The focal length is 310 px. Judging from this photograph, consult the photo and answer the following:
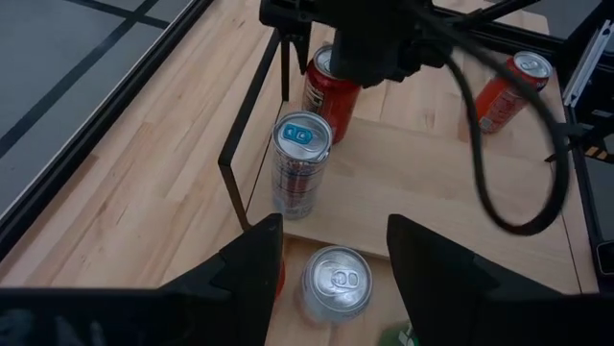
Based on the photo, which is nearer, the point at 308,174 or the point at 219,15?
the point at 308,174

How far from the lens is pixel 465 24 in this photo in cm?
63.2

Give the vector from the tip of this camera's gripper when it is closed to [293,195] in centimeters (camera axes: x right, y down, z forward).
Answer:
(-2.6, 0.1, 20.6)

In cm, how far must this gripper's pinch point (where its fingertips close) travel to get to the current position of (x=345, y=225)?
27.0

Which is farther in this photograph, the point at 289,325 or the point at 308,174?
the point at 289,325

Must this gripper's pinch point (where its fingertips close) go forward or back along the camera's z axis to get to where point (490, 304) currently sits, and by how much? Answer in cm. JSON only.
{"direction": "back", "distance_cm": 5.3}

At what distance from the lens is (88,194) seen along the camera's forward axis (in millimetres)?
407

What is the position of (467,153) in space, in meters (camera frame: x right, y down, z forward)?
(0.231, -0.033, 0.451)

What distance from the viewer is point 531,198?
42.3cm

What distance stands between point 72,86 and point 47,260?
1.636 m

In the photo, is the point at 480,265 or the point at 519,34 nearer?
the point at 480,265

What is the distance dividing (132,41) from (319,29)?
5.412ft

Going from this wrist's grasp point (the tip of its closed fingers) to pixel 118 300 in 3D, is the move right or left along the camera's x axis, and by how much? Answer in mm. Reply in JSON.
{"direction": "left", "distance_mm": 32}

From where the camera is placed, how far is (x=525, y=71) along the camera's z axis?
434 millimetres

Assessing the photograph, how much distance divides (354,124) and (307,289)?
0.862ft

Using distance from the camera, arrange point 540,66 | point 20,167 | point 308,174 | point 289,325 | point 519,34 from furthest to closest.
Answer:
point 20,167, point 519,34, point 540,66, point 289,325, point 308,174

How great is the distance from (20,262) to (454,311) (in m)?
0.475

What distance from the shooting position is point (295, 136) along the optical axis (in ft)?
0.875

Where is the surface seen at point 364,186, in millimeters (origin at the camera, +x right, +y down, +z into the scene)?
(72, 14, 404)

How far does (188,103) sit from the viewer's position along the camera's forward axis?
501 mm

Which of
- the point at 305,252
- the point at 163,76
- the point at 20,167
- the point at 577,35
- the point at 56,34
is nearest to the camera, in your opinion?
the point at 305,252

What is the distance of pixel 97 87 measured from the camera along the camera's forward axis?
63.05 inches

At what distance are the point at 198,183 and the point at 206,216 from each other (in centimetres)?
5.3

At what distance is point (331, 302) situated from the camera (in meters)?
0.259

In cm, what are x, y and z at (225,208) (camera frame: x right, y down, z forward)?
(-11.2, 4.3, 41.7)

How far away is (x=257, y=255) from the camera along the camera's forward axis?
7.3 cm

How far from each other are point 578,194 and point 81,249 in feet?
2.329
